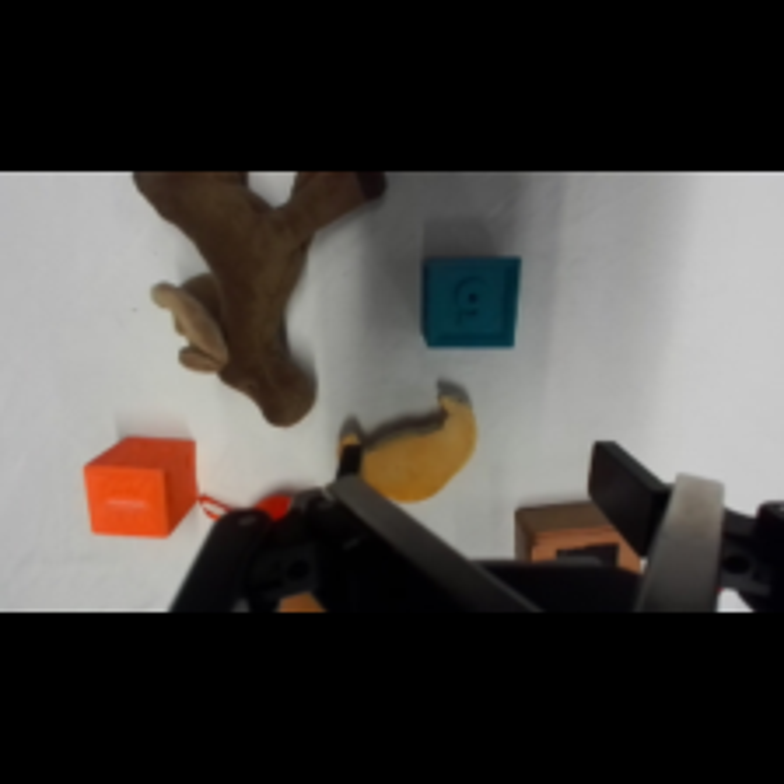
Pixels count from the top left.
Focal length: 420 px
the blue cube at <470, 302> how wide
Measure in cm. Answer: 6.0cm
Could you estimate how far the orange cube at <141, 484> is from the camera? Measure in cm. Answer: 29.6cm
need distance the orange cube at <141, 484> to the blue cube at <470, 302>
Measure in cm. Answer: 25.7cm
